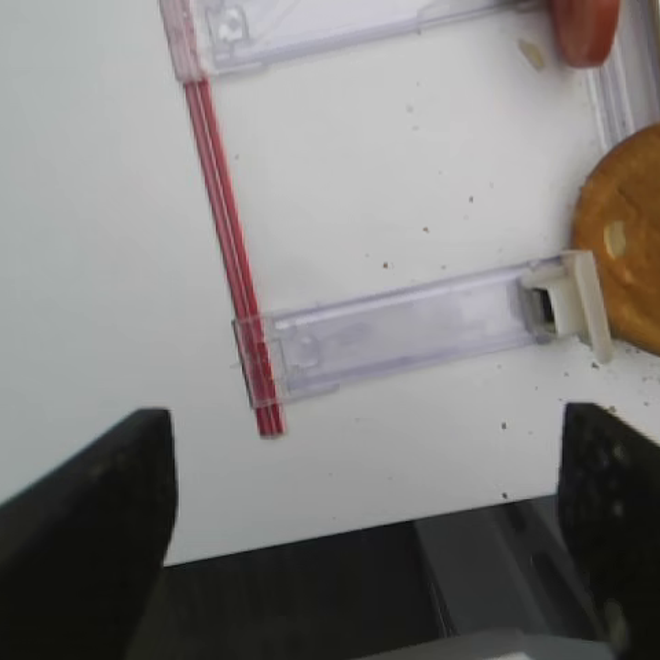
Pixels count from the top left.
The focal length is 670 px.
remaining stroke from the fingertips to the red strip at (216, 175) - 0.183 m.
lateral and vertical end effector move to the tomato slice at (586, 24) - 0.077 m to the right; 0.073 m up.
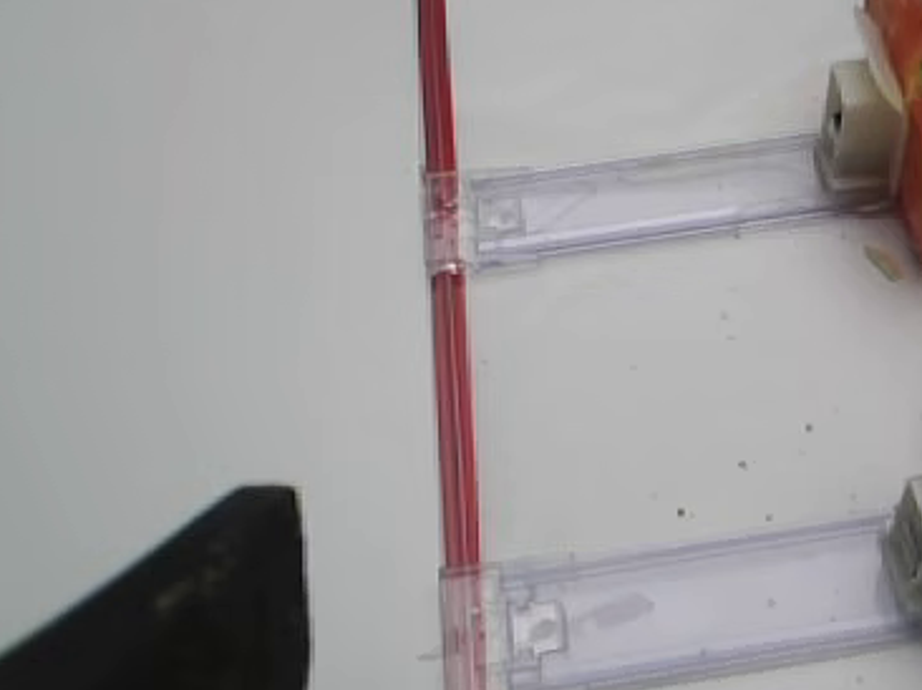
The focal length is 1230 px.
remaining stroke from the fingertips to the red strip at (449, 303) - 0.260 m.
